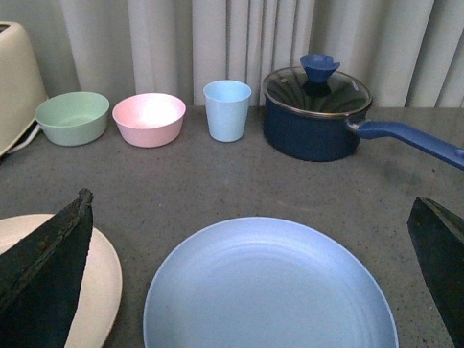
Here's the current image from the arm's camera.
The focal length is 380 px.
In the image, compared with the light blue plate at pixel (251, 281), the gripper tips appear higher.
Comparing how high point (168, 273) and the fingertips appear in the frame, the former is lower.
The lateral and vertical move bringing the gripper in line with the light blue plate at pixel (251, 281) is 0.027 metres to the right and 0.267 metres down.
